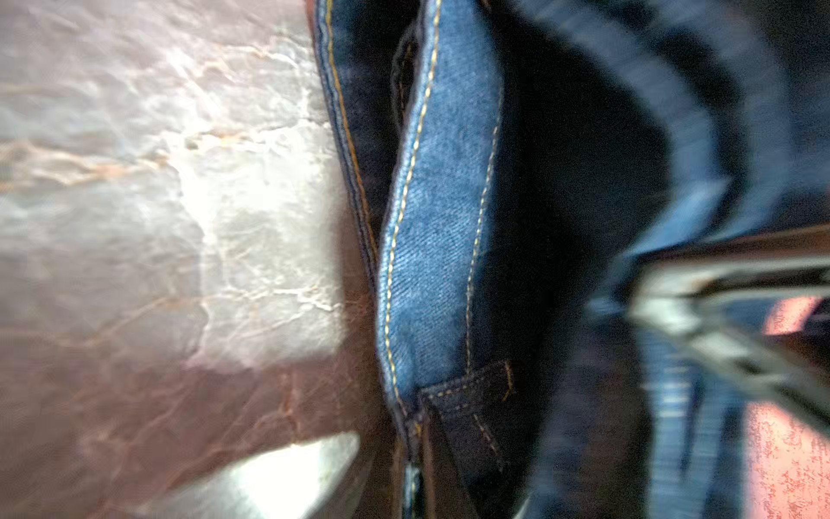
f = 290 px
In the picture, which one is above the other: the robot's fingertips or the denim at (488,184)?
the denim at (488,184)
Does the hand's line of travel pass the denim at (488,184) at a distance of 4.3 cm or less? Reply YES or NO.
NO
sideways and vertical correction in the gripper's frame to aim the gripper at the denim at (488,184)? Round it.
right: 2 cm, up: 7 cm
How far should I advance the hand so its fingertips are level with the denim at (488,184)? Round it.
3 cm
